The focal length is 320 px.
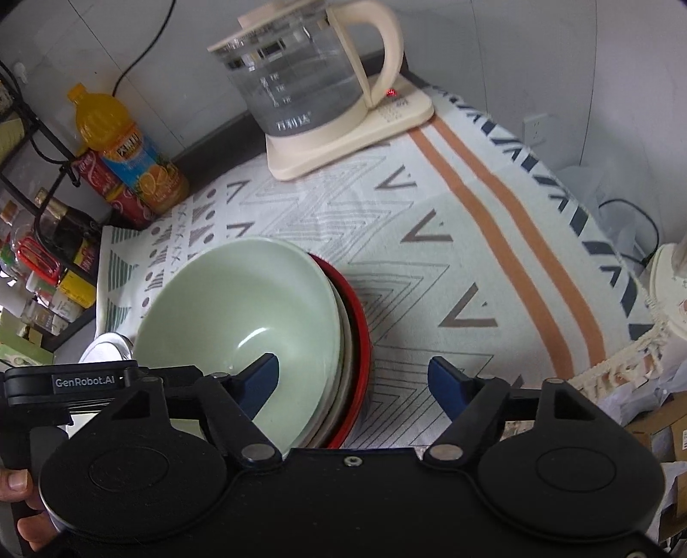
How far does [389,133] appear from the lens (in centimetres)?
34.6

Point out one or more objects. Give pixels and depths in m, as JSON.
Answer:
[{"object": "red bowl", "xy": [361, 344], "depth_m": 0.163}, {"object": "juice bottle", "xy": [129, 150], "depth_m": 0.354}, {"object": "kettle", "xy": [309, 86], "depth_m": 0.288}, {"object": "green bowl", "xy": [241, 318], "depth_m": 0.230}]

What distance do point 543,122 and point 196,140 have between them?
0.791 m

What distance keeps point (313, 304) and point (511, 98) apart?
0.677 meters

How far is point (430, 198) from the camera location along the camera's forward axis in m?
0.293

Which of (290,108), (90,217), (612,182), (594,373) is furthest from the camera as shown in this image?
(612,182)

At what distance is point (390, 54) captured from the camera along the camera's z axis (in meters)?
0.289

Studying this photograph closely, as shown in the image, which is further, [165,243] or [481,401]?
[165,243]

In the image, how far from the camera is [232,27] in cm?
33.4

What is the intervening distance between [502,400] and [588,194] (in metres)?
0.894

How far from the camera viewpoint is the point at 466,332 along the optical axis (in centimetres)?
22.5

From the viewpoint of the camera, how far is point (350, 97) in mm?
321

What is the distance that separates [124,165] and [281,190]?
0.850 ft

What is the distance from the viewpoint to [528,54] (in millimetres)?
471

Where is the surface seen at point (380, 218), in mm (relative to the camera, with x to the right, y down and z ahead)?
(26, -61, 300)

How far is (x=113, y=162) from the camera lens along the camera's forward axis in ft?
1.153

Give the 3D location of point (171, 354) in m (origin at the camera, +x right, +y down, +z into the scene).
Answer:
(-0.128, 0.051, 0.196)

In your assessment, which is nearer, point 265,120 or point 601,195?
point 265,120
